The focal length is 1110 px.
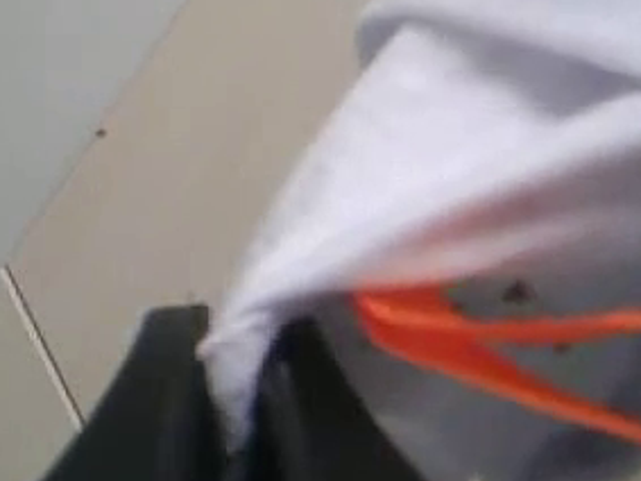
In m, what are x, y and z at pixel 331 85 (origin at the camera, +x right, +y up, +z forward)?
(0.007, 0.086, 0.620)

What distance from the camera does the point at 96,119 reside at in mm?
726

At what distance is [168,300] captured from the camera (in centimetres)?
68.0

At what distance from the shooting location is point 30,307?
0.762 m

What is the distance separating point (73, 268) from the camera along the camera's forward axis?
0.738 metres

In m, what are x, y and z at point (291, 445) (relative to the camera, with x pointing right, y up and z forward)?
(-0.002, -0.016, 0.090)

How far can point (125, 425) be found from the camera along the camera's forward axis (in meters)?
0.092

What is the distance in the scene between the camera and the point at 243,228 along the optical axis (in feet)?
2.129

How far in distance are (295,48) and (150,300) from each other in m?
0.180

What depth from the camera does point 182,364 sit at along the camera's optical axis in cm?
10.2

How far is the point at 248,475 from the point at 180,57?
62.4 centimetres

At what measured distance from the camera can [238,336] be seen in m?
0.108

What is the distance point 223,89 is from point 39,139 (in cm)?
13.1

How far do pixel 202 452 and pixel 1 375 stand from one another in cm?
71.5

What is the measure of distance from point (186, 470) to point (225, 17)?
2.009 feet

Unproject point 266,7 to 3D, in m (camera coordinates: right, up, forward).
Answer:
(-0.032, 0.139, 0.657)

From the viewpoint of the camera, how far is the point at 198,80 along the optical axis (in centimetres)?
68.7
